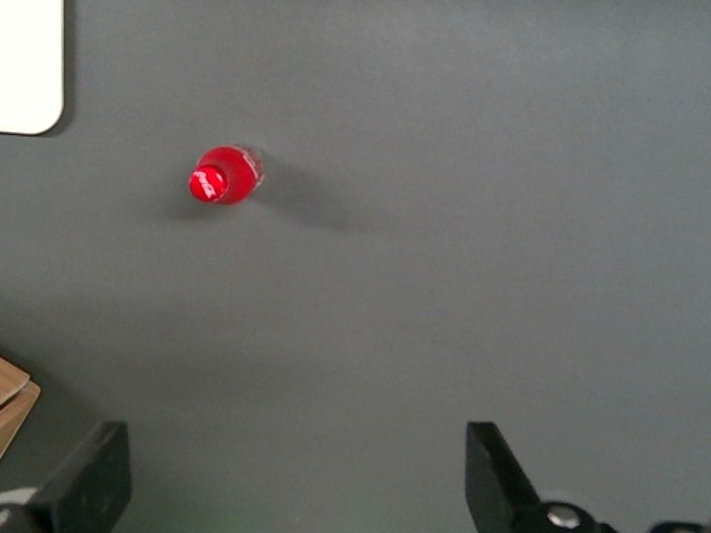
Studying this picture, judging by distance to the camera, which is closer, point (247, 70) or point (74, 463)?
point (74, 463)

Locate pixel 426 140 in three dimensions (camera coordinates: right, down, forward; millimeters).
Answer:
(76, -136, 611)

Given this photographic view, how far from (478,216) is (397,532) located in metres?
0.40

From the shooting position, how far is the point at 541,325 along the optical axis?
0.67 metres

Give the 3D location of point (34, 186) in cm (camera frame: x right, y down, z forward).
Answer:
(-34.4, -8.6, 59.2)

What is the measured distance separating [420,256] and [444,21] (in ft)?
0.82

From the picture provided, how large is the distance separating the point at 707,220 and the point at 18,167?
75.8 cm

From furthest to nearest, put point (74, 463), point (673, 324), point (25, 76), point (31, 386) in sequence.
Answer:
point (673, 324), point (31, 386), point (25, 76), point (74, 463)

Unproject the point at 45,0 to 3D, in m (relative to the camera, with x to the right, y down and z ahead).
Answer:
(-0.314, -0.269, 0.547)

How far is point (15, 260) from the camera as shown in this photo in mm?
609

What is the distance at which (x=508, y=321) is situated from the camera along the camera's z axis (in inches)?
26.24

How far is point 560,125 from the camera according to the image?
61.7cm

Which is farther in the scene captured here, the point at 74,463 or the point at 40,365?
the point at 40,365

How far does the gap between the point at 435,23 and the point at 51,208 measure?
1.489ft

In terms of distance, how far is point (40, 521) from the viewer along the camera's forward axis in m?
0.10

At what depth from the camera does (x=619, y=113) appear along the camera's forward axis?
61.8cm

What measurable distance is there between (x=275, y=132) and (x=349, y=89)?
0.09 metres

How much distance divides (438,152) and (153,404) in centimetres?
43.3

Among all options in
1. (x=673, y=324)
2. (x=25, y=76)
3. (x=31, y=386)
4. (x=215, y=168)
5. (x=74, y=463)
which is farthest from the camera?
(x=673, y=324)

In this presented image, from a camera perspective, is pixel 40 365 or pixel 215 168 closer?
pixel 215 168

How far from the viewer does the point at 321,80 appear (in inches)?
23.17

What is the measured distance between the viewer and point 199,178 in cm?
43.0

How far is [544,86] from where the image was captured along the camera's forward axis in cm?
60.6
